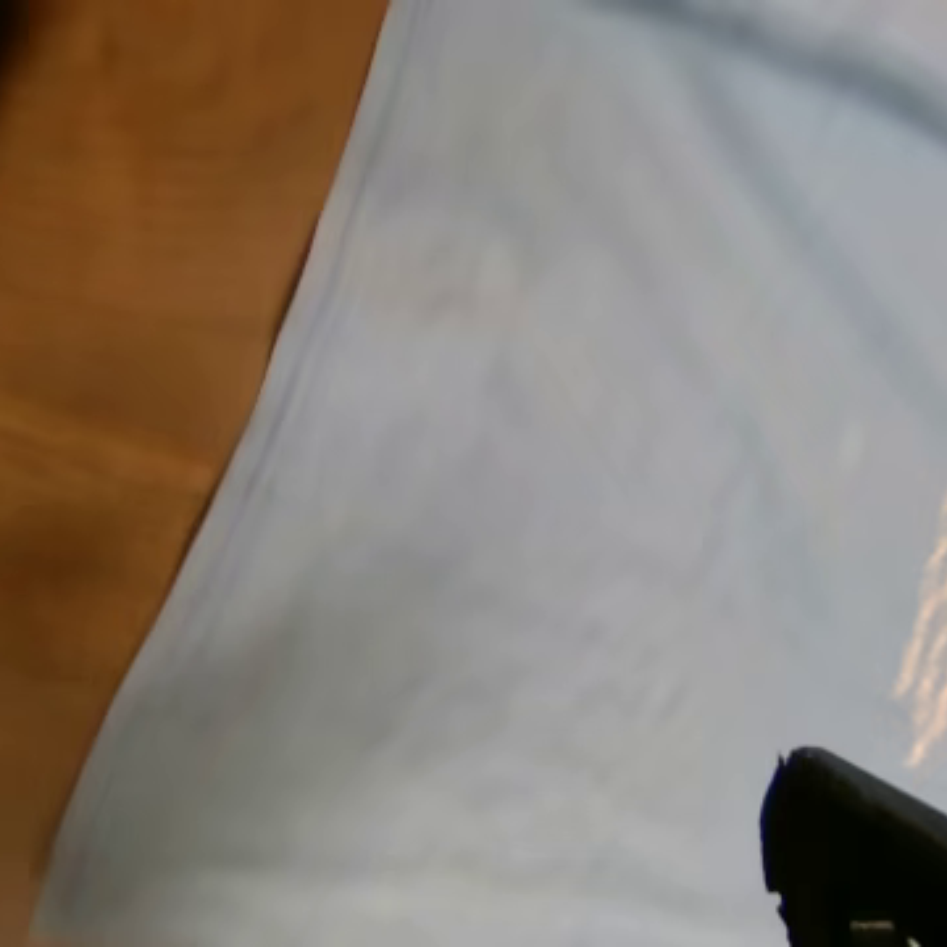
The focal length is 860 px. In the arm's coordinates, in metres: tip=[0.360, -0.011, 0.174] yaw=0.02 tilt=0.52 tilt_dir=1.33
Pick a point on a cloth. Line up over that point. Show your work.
Cloth: pixel (714, 487)
Spot straight below the gripper: (284, 604)
Gap right in the image ≈ 0.146 m
Gap up in the image ≈ 0.039 m
Image right, in the arm's axes = (cos(yaw), sin(yaw)) = (cos(0.02), sin(0.02)) = (1.000, 0.020)
Image up, in the arm's axes = (-sin(yaw), cos(yaw)) = (-0.020, 1.000)
Move = gap right × image right + gap up × image up = 0.146 × (1.000, 0.020) + 0.039 × (-0.020, 1.000) = (0.145, 0.042) m
New position = tip + move = (0.360, -0.011) + (0.145, 0.042) = (0.505, 0.031) m
Length of the move = √(0.145² + 0.042²) = 0.151 m
Lined up before the move (within 0.02 m)? 0.151 ≥ 0.02, so no
